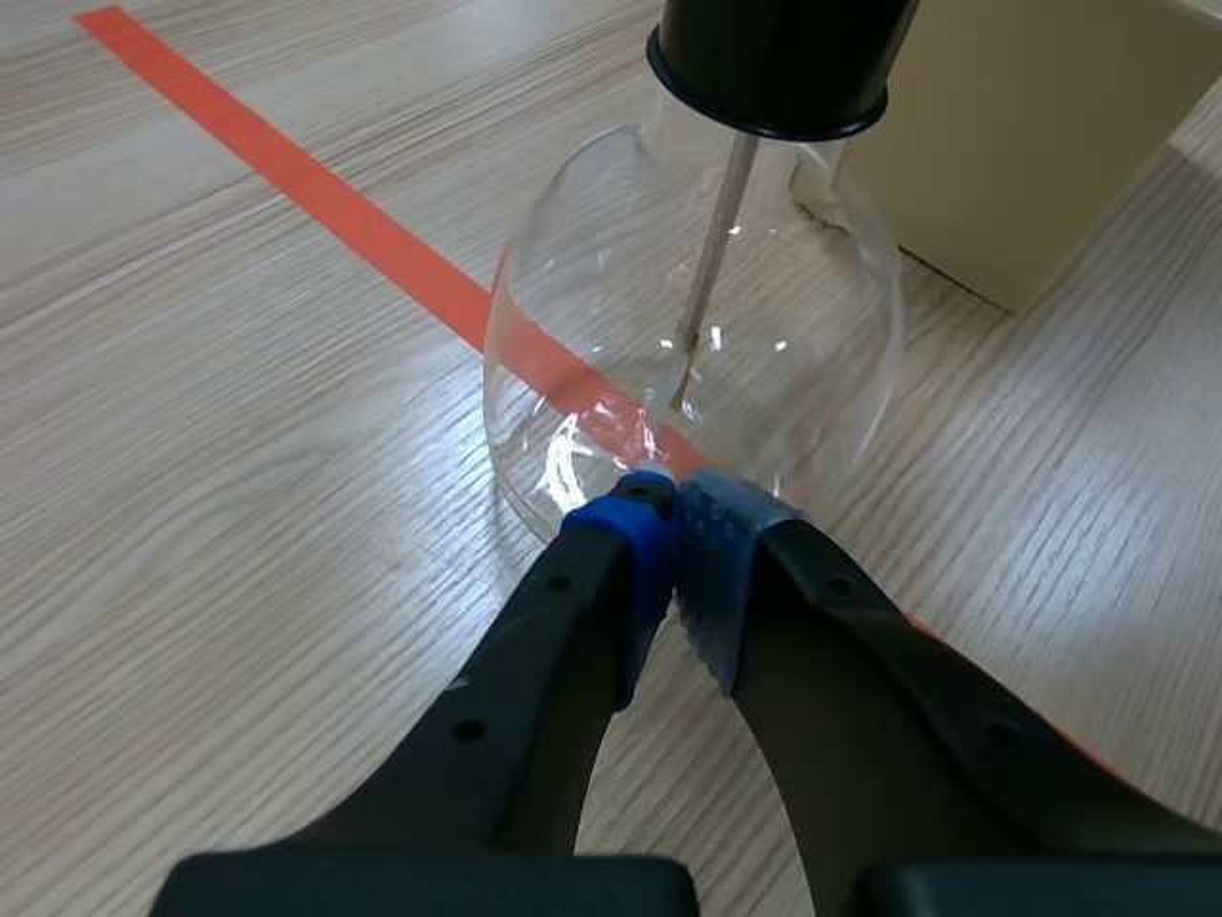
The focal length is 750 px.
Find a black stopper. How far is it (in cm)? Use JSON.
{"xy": [772, 58], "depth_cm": 10.5}
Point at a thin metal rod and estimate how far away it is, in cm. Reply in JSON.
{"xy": [707, 249], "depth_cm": 12.6}
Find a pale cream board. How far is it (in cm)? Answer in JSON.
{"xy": [1030, 134], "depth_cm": 23.1}
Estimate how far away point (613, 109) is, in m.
0.311
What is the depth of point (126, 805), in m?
0.154
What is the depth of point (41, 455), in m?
0.196
